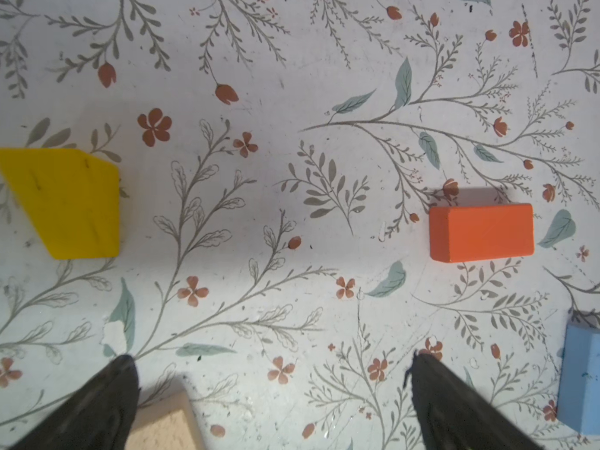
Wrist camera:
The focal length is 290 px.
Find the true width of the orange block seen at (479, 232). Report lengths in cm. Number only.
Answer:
2.9
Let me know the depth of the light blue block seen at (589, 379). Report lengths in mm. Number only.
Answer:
185
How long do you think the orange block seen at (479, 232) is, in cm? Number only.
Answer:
6.3
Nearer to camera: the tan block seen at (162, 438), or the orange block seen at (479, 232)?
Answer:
tan block
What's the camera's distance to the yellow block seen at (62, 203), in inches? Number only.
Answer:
4.5
